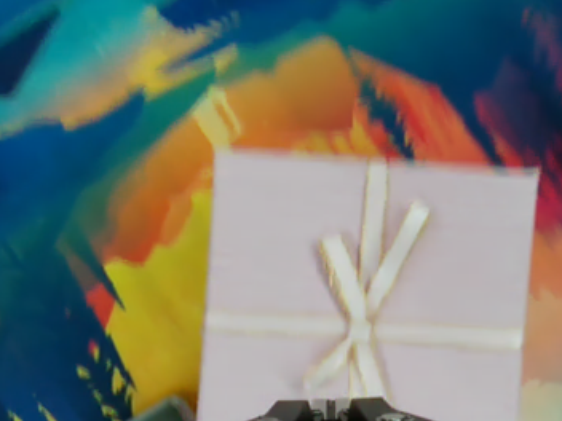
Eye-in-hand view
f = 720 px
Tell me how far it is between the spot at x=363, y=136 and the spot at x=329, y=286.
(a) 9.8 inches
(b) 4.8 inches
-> b
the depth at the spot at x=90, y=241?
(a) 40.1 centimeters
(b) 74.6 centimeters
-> a
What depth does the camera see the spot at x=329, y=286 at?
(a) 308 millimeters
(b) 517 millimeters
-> a
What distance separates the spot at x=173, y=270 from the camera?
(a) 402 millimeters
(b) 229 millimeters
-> a
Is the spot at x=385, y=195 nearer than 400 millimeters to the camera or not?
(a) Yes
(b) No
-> a
